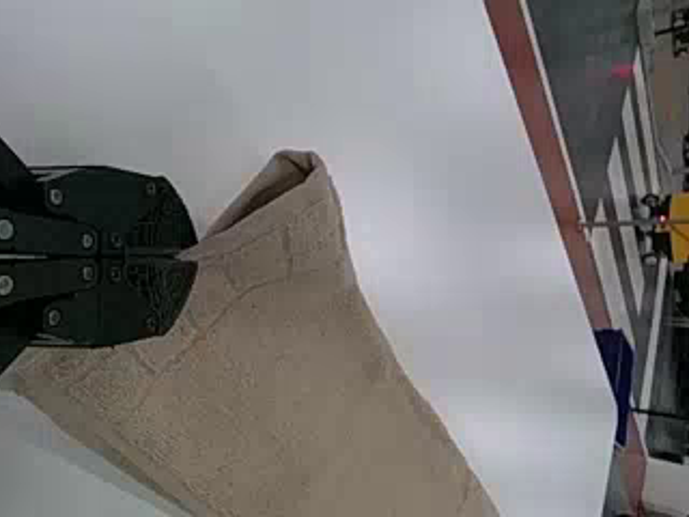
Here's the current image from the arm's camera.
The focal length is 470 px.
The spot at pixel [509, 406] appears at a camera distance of 56.4 cm.
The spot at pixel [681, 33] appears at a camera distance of 606.2 cm.
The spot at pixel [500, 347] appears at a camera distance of 54.4 cm.
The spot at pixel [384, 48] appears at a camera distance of 37.8 cm.
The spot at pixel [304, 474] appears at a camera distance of 30.6 cm.
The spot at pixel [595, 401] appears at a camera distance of 87.2 cm.
